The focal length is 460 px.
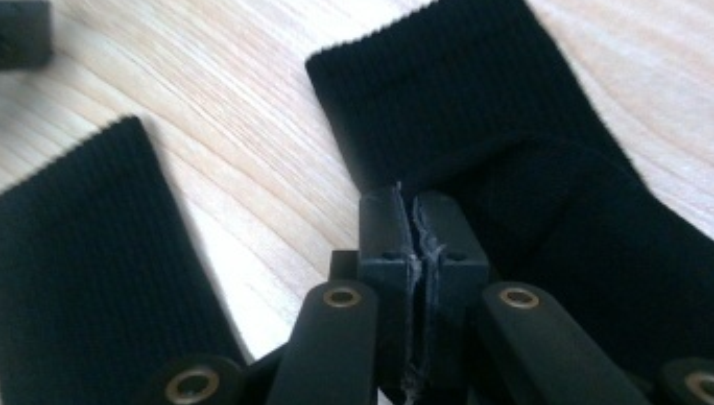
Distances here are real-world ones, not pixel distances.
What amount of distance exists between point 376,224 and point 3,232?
13.7 centimetres

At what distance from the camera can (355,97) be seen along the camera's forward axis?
0.146 m

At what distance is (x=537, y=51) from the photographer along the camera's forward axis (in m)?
0.136

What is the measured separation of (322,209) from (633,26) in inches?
4.47

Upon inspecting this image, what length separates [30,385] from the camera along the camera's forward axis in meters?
0.137

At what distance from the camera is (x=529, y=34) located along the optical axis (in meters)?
0.142

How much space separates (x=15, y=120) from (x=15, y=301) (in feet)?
0.221

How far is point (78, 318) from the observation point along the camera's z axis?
5.51 inches

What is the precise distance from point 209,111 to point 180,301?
0.209 feet

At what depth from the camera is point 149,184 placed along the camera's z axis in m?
0.148

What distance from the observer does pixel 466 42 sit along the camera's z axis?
0.141 metres

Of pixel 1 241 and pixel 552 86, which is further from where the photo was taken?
pixel 1 241

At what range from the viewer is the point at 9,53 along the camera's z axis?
153 millimetres

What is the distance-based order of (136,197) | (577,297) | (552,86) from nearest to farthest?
(577,297), (552,86), (136,197)

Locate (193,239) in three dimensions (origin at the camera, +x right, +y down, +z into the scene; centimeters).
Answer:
(-5.2, 1.2, 14.4)

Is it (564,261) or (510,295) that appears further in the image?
(564,261)

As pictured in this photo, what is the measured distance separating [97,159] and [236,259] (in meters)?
0.061

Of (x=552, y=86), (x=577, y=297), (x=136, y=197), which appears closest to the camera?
(x=577, y=297)

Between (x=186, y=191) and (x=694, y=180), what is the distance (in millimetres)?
153

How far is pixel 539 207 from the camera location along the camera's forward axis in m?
0.109

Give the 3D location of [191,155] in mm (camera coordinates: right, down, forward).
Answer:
(-55, -16, 152)

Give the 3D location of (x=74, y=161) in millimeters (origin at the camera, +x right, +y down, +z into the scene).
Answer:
(-96, -14, 154)

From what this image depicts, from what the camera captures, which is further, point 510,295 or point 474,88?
point 474,88
